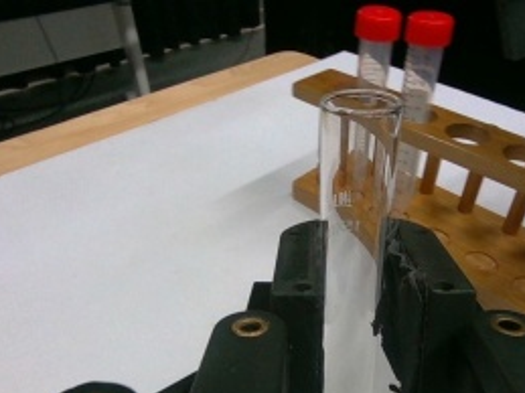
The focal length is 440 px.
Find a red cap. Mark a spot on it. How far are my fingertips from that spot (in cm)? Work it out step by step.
Where the fingertips would meet: at (349, 273), depth ≈ 11.4 cm
Red cap: at (376, 25), depth ≈ 20.8 cm
Ahead = object depth − fingertip depth = 20.8 − 11.4 = 9.4 cm
Right of the fingertips ≈ 2.1 cm
Down from the fingertips ≈ -11.1 cm
Total distance = √(ahead² + right² + down²) = √(9.4² + 2.1² + (-11.1)²) = 14.7 cm
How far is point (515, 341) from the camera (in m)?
0.07
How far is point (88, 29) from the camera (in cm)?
151.7
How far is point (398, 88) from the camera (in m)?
0.46
